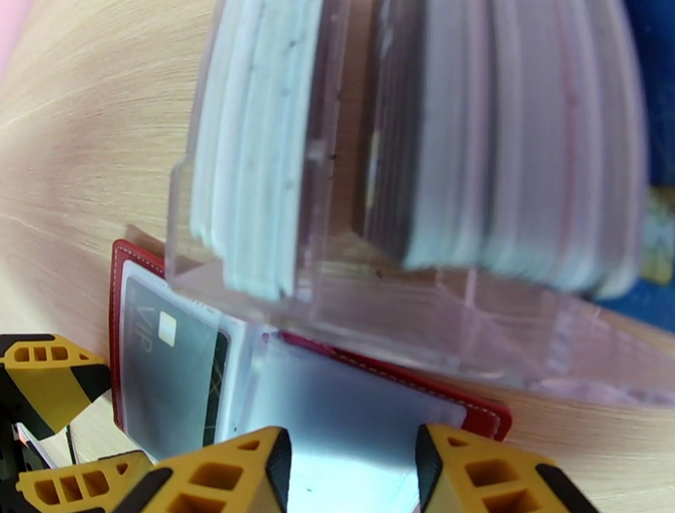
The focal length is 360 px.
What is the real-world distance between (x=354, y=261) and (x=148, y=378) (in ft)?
0.320

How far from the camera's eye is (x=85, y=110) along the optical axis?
0.135 meters

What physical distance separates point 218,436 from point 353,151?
4.20 inches

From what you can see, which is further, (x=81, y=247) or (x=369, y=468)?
(x=81, y=247)

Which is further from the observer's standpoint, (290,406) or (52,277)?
(52,277)

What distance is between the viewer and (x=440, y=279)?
90mm

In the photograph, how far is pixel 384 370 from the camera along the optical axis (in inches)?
3.76

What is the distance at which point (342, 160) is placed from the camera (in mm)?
96

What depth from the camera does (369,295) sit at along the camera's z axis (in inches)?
3.81

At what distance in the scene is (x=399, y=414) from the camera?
93 mm

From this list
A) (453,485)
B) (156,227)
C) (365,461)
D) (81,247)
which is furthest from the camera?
(81,247)

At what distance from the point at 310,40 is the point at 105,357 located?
179 mm

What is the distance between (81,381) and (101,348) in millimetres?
23

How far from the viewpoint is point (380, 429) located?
9.4 cm

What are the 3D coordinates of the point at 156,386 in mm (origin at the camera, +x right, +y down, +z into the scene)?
(-77, 48, 119)

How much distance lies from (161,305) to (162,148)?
0.060 meters

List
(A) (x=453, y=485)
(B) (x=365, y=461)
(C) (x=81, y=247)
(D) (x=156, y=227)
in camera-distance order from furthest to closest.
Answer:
1. (C) (x=81, y=247)
2. (D) (x=156, y=227)
3. (B) (x=365, y=461)
4. (A) (x=453, y=485)

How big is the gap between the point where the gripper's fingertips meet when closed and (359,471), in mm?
17

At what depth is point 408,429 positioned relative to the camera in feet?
0.302

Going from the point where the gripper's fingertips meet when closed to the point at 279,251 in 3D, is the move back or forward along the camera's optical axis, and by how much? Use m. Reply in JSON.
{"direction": "back", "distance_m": 0.047}

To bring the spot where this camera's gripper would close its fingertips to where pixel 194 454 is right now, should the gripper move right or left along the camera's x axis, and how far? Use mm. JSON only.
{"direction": "left", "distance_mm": 39}

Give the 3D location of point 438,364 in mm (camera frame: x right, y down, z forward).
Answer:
(24, 27, 93)

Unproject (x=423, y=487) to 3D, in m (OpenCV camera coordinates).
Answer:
(0.020, 0.059, 0.079)

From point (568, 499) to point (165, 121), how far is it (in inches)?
6.60

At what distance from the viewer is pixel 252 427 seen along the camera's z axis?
106mm

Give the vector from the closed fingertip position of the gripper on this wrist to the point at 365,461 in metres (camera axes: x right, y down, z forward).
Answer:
(0.003, 0.011, 0.006)

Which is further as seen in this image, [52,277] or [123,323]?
[52,277]
